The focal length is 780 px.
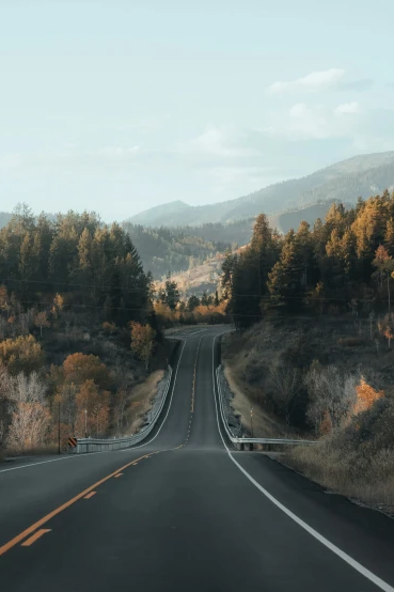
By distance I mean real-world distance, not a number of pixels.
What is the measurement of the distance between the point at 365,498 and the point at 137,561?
950cm

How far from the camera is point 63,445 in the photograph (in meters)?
52.1

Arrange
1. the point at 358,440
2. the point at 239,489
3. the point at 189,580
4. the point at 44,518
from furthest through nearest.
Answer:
the point at 358,440
the point at 239,489
the point at 44,518
the point at 189,580

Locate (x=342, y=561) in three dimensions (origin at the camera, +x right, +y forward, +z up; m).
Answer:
(1.76, 9.58, -3.21)

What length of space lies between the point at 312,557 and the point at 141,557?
2.11 m

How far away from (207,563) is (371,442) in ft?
52.3

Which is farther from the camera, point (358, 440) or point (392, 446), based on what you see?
point (358, 440)

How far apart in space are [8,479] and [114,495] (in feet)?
15.6

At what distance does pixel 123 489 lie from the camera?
732 inches

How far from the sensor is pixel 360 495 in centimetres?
1818

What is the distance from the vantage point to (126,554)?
32.3 feet

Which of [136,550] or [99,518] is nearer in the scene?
[136,550]

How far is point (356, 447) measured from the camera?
1043 inches

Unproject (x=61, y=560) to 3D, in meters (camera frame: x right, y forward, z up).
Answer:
(-1.59, 9.33, -3.10)

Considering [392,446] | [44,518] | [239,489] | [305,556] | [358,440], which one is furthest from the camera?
[358,440]

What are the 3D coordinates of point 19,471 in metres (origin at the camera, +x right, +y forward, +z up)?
(-5.38, 23.95, -5.32)

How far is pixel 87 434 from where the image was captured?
79.1m

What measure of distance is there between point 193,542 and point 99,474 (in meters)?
13.4

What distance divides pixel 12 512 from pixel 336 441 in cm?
1822

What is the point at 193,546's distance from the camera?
34.3 ft

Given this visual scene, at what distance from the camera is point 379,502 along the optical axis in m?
16.9

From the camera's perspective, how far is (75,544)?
413 inches

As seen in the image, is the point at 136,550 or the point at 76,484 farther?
the point at 76,484
